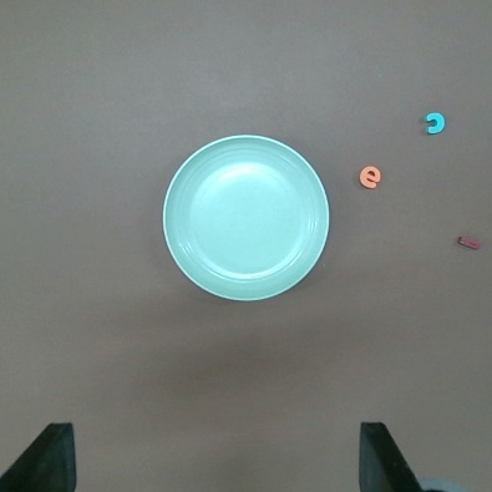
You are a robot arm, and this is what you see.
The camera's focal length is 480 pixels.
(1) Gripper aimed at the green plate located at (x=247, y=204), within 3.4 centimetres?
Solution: nope
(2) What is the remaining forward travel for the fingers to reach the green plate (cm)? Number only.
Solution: 43.5
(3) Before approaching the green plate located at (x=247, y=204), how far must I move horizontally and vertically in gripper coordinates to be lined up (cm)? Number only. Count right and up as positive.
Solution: (0.7, 8.0)
